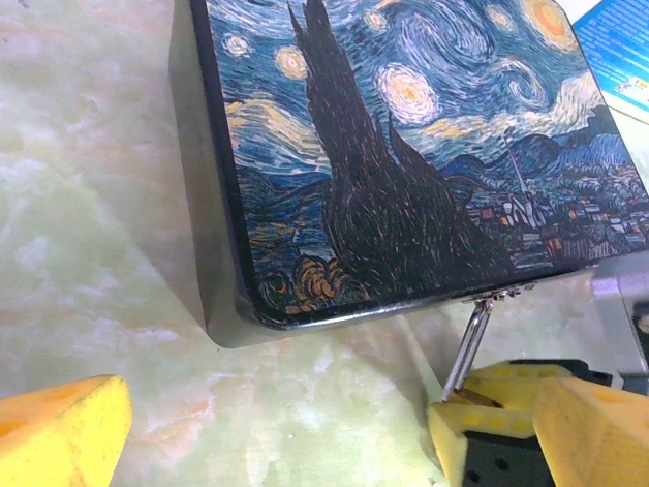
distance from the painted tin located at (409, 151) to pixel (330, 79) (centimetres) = 4.3
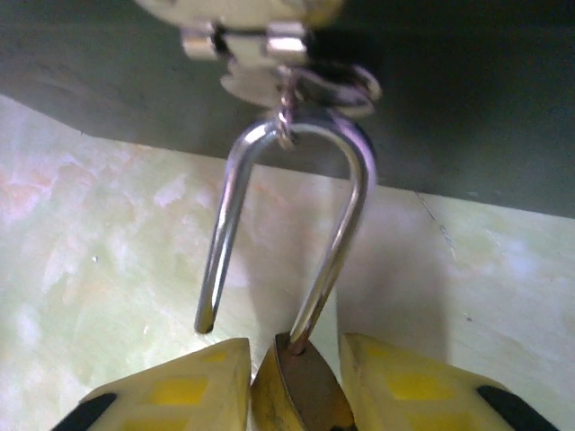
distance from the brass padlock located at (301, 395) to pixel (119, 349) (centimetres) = 7.7
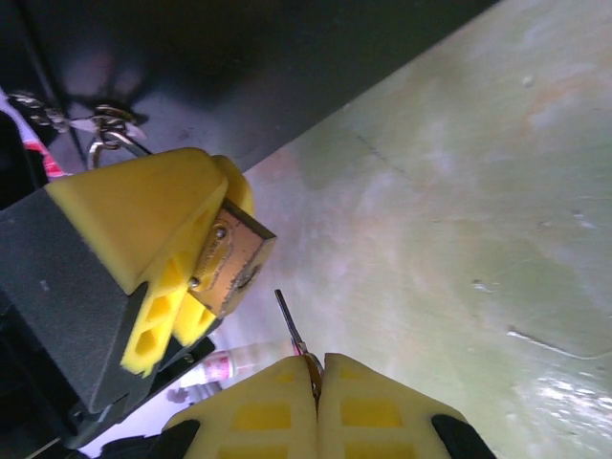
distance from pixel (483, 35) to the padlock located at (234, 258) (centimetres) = 9.2
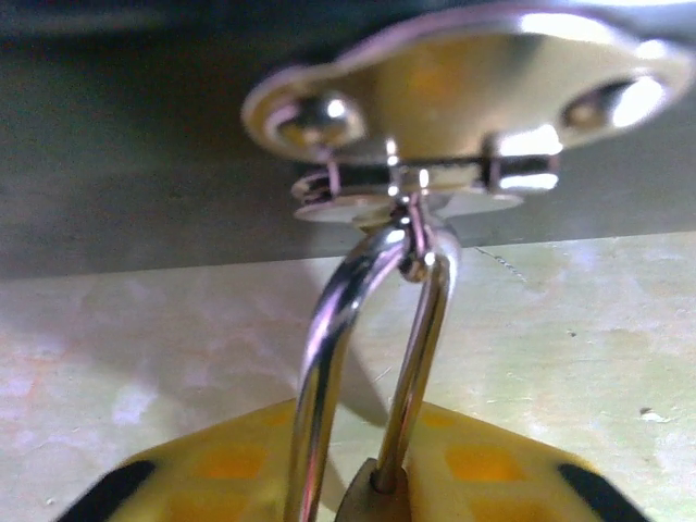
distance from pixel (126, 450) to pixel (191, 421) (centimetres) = 1.6
